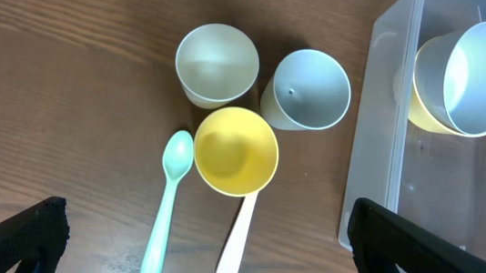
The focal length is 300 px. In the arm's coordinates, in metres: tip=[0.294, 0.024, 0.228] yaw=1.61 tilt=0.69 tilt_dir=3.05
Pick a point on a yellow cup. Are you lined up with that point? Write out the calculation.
Yellow cup: at (235, 140)
Going straight down, the gripper lands at: (178, 189)
Error right in the image ≈ 0.062 m
Error up in the image ≈ 0.054 m
Image right, in the arm's axes = (cos(yaw), sin(yaw)) = (cos(1.61), sin(1.61)) = (-0.039, 0.999)
Image up, in the arm's axes = (-sin(yaw), cos(yaw)) = (-0.999, -0.039)
Move = error right × image right + error up × image up = 0.062 × (-0.039, 0.999) + 0.054 × (-0.999, -0.039) = (-0.056, 0.060) m
New position = tip + move = (0.294, 0.024) + (-0.056, 0.060) = (0.238, 0.084) m
Length of the move = √((-0.056)² + 0.060²) = 0.082 m
Lined up (within 0.02 m)? 0.082 ≥ 0.02, so no
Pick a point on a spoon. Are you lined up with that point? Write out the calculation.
Spoon: at (178, 153)
Going straight down, the gripper lands at: (178, 189)
Error right in the image ≈ -0.001 m
Error up in the image ≈ 0.038 m
Image right, in the arm's axes = (cos(yaw), sin(yaw)) = (cos(1.61), sin(1.61)) = (-0.039, 0.999)
Image up, in the arm's axes = (-sin(yaw), cos(yaw)) = (-0.999, -0.039)
Move = error right × image right + error up × image up = -0.001 × (-0.039, 0.999) + 0.038 × (-0.999, -0.039) = (-0.038, -0.002) m
New position = tip + move = (0.294, 0.024) + (-0.038, -0.002) = (0.256, 0.022) m
Length of the move = √((-0.038)² + (-0.002)²) = 0.038 m
Lined up (within 0.02 m)? 0.038 ≥ 0.02, so no
